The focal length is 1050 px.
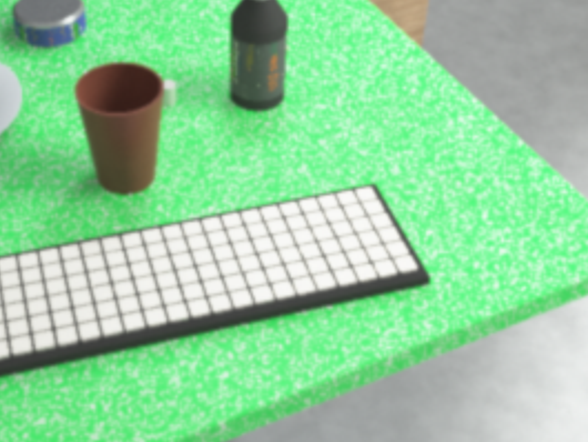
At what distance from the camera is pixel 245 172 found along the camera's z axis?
1.05 m

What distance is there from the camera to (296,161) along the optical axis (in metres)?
1.07

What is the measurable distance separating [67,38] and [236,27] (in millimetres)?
242

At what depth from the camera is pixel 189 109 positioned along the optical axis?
1.12 meters

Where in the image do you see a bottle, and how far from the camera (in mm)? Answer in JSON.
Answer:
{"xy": [258, 47], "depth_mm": 1067}

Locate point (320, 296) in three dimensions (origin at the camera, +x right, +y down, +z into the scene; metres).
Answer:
(0.022, 0.065, 0.918)

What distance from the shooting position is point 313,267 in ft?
3.08

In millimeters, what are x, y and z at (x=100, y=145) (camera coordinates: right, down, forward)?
(-181, -71, 971)

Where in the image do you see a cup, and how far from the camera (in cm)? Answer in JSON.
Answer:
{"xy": [123, 134], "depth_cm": 95.6}

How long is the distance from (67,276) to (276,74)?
1.072 ft

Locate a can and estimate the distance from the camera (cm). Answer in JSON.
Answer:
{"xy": [49, 18], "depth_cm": 117.8}

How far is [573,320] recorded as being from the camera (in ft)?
7.07

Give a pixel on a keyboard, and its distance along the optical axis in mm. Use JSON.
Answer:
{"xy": [163, 283], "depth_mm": 916}

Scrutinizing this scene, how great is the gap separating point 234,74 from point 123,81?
14.4cm

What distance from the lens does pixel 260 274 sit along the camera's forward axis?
93.0 centimetres

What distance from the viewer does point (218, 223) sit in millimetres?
974

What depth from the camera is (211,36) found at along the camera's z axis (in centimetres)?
122.6

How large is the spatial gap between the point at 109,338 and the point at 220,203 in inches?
8.02
